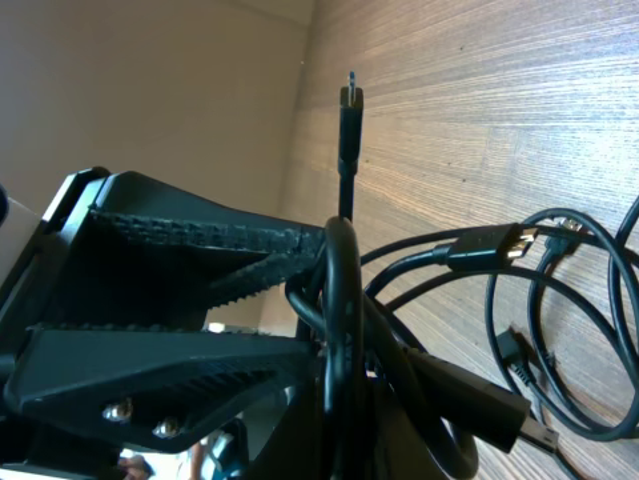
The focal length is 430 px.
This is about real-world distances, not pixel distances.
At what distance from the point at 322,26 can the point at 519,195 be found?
625 mm

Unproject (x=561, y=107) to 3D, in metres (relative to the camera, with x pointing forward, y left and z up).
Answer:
(0.300, -0.175, 0.096)

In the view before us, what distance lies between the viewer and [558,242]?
288 mm

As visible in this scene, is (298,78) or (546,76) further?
(298,78)

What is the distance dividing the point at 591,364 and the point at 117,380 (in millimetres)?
272

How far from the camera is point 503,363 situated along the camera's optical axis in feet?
1.04

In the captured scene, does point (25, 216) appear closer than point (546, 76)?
Yes

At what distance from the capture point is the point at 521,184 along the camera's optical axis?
12.90 inches

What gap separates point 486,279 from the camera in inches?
13.94

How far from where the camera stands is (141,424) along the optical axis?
0.420ft

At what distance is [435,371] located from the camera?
0.10 m

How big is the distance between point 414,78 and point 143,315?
1.395 ft

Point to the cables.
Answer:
[594, 307]

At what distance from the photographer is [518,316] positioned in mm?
319

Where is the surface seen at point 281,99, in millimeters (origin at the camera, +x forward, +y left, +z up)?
(911, 78, 294)

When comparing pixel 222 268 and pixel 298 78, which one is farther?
pixel 298 78

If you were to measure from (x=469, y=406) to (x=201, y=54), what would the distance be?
0.89 m

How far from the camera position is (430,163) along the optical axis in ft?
1.46
